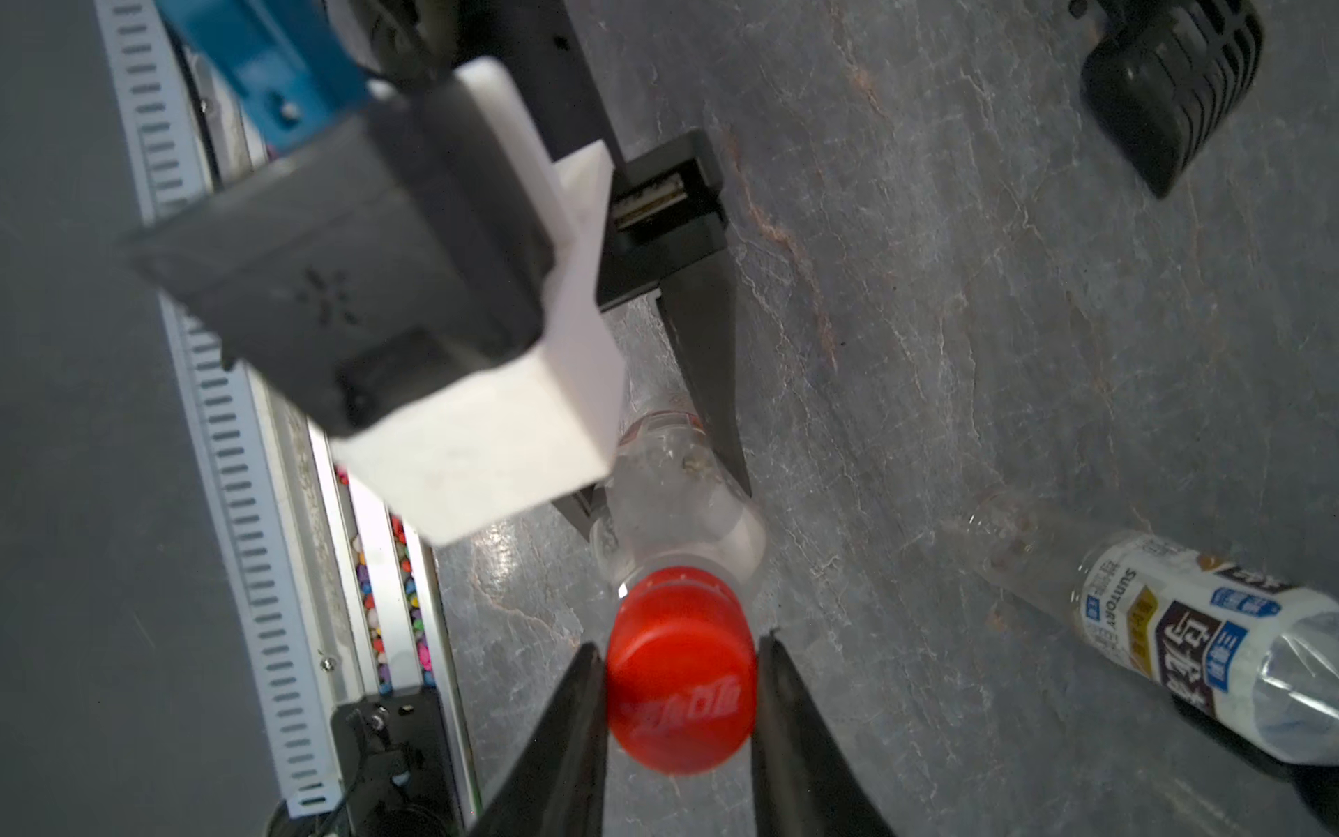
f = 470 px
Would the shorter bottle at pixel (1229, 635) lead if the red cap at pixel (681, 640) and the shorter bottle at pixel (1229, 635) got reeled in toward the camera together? no
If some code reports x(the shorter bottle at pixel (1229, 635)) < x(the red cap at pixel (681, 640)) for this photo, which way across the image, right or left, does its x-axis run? left
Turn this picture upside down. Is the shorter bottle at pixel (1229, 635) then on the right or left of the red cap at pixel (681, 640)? left
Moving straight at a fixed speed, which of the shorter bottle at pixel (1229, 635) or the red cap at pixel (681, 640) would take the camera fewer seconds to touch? the red cap
